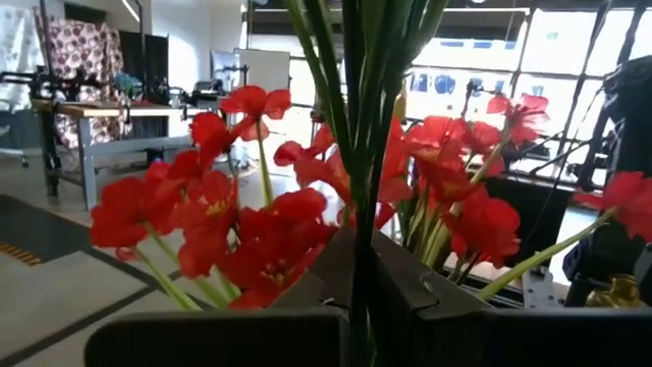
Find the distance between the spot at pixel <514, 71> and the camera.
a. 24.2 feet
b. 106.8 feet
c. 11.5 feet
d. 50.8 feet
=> c
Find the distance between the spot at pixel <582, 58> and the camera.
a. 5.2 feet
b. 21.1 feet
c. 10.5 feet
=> c
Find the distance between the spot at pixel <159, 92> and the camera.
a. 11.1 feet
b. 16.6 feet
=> a
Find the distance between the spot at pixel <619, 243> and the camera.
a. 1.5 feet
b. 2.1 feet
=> a
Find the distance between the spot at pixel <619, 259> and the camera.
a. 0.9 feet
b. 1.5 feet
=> b
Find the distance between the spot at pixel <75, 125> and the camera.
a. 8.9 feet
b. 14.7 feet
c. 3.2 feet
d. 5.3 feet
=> a
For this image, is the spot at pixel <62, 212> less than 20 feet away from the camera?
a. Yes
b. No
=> a
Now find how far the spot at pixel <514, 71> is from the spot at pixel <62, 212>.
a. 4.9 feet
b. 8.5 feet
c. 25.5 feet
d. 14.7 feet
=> d
